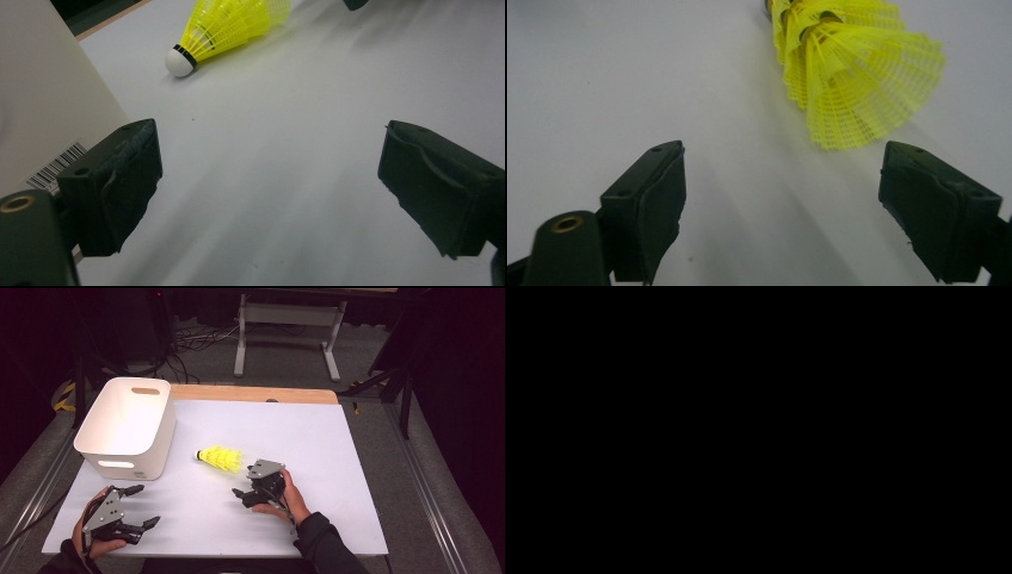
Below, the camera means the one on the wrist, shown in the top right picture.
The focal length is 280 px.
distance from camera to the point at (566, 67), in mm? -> Approximately 163 mm.
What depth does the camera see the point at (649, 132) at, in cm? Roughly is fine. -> Approximately 14 cm.
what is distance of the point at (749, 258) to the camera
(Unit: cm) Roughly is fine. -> It's 12 cm away.
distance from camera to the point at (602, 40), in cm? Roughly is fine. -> Somewhere near 18 cm.
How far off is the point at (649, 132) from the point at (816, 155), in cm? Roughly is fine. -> Roughly 9 cm.
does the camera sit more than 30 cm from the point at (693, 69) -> nope
